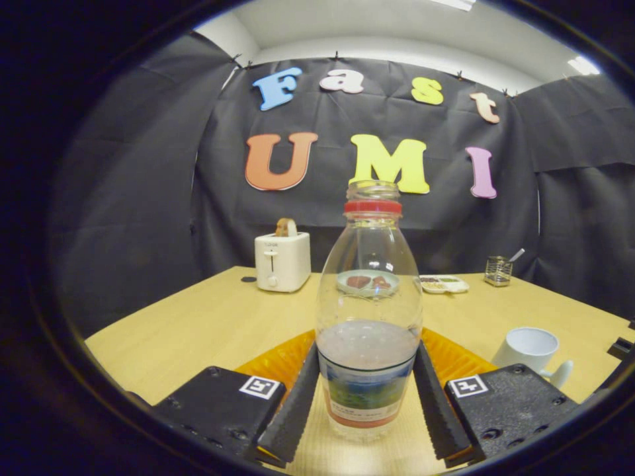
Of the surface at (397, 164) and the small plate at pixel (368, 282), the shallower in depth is the small plate at pixel (368, 282).
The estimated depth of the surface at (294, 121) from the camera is 861 millimeters.
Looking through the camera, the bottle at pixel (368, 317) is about 95 millimeters away.
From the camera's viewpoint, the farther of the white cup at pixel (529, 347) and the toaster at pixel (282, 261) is the toaster.
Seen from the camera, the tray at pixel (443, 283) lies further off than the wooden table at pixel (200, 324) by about 191 millimeters.
